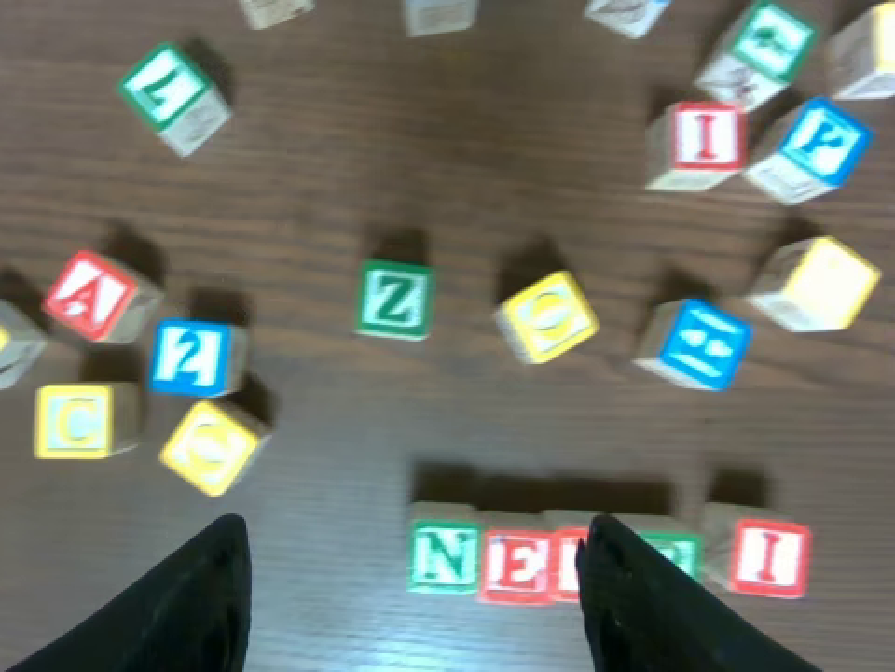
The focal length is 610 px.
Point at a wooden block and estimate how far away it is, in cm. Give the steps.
Location: (101, 299)
Endpoints: (82, 335), (123, 267)
Size in pixels = √((123 − 82)² + (335 − 267)²) = 79 px
Actual size ≈ 3.3 cm
Depth = focal length × actual size ÷ size in pixels = 610 × 3.3 ÷ 79 = 25.5 cm
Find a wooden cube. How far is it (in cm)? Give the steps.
Location: (813, 286)
Endpoints: (787, 327), (841, 245)
Size in pixels = √((841 − 787)² + (327 − 245)²) = 98 px
Actual size ≈ 4.1 cm
Depth = focal length × actual size ÷ size in pixels = 610 × 4.1 ÷ 98 = 25.5 cm
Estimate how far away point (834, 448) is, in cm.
28.2
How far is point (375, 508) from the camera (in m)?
0.28
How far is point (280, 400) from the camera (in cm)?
28.0
